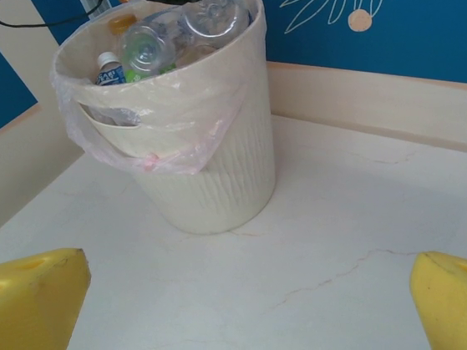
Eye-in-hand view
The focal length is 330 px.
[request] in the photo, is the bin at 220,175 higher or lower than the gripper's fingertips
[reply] higher
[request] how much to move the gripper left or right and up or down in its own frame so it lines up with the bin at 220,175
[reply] left by 1.3 inches, then down by 5.8 inches
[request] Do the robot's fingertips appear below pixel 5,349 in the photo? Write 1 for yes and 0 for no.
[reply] 0
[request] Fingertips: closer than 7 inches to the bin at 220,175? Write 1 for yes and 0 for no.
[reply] 0
